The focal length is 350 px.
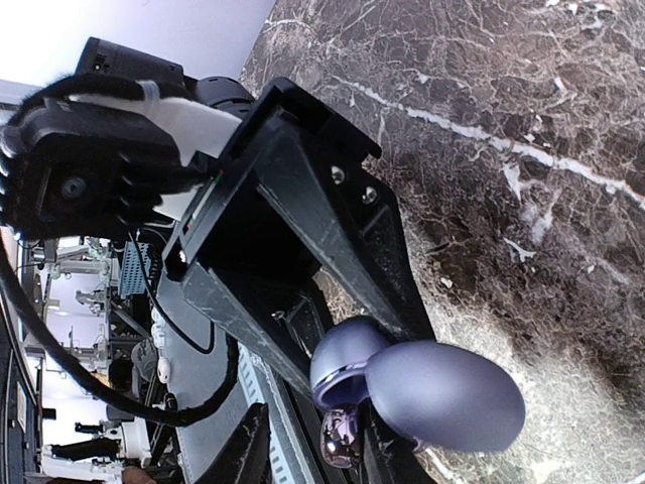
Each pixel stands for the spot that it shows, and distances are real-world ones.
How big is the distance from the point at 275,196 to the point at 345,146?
0.156 ft

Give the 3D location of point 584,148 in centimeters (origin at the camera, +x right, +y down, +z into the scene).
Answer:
(12.3, -4.3, 12.0)

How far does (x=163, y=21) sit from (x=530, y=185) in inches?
21.16

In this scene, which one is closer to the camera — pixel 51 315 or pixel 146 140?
pixel 146 140

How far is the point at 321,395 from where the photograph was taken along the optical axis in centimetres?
8.9

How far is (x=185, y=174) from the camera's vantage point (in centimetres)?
11.5

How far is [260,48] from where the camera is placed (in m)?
0.443

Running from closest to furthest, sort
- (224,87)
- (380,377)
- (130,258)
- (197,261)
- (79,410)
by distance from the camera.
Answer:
(380,377) < (197,261) < (224,87) < (130,258) < (79,410)

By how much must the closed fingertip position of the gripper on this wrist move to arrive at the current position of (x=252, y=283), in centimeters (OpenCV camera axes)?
(-2.4, -3.6, 4.0)

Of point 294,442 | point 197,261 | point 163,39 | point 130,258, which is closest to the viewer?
point 197,261

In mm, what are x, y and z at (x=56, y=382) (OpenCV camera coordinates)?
(-2520, 1374, 2566)

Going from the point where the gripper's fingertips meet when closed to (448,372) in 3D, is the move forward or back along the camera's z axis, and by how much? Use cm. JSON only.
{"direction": "back", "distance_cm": 2.5}

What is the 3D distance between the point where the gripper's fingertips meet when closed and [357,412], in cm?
1.5

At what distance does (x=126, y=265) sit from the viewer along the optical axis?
0.807 m

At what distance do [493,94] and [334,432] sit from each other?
180 millimetres

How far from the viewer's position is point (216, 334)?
434 millimetres

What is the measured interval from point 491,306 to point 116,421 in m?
2.609

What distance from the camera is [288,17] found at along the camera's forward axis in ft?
1.256

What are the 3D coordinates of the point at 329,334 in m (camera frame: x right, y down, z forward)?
(0.005, 0.027, 0.099)

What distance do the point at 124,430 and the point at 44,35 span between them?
94.5cm

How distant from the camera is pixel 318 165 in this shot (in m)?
0.109

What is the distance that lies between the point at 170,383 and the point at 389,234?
26.11 inches

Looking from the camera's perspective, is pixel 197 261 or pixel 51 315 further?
pixel 51 315

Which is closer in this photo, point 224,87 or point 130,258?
point 224,87

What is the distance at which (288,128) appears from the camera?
0.110 meters

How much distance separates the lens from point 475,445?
69 millimetres

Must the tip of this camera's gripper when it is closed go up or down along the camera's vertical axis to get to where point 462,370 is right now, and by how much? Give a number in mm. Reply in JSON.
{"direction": "up", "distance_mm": 23}
